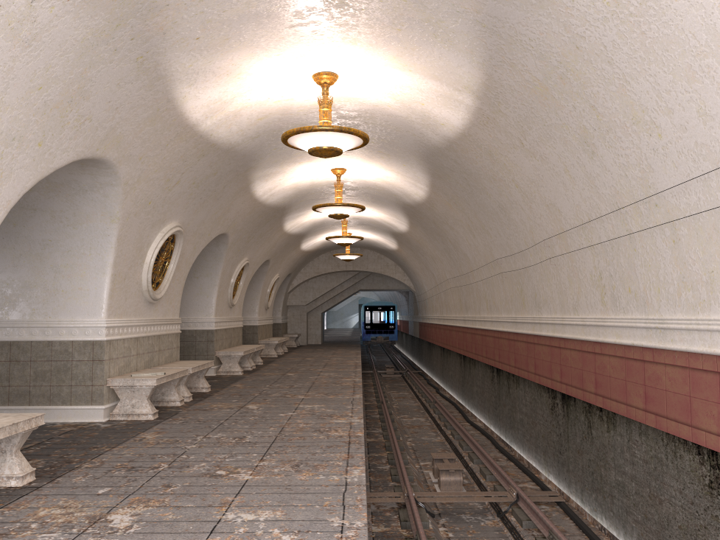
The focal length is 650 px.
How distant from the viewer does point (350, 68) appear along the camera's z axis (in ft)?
23.9

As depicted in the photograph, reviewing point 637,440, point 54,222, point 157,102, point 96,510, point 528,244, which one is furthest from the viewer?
point 528,244

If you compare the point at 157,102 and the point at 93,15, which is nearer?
the point at 93,15

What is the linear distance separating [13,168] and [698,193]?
5217mm

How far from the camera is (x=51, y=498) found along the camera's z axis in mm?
4565

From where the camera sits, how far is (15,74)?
4.69 metres

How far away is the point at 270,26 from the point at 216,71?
2.99 feet

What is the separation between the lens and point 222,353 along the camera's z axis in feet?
45.9

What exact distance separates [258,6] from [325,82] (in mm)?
1822

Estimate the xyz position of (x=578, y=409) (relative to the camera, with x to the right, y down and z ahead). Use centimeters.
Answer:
(259, 166, 776)

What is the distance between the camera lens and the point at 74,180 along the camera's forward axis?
7.22 metres

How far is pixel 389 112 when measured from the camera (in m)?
8.57

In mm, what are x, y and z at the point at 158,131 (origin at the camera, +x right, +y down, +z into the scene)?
(-2202, -1517, 7158)

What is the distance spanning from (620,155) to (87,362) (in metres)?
6.36

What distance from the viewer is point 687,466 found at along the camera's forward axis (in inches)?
204

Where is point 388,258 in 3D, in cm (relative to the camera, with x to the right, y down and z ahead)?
(117, -45, 2666)

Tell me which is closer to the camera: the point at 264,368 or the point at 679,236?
the point at 679,236

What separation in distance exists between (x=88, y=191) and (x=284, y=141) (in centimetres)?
228

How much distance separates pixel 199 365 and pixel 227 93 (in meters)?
4.55

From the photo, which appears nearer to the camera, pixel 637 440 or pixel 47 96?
pixel 47 96

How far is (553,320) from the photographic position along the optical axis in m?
8.28

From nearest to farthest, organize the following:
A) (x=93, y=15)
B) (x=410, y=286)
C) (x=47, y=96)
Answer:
1. (x=93, y=15)
2. (x=47, y=96)
3. (x=410, y=286)

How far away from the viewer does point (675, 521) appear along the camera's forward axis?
538 cm
